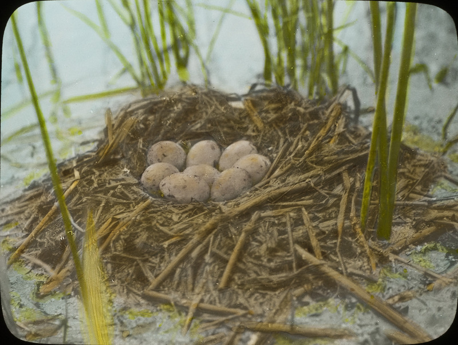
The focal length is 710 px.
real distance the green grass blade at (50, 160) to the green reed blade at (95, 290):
4.6 inches
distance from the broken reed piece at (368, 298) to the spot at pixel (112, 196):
9.1 inches
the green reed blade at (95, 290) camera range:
23.6 inches
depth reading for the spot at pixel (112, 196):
23.6 inches
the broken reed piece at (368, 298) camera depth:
23.3 inches
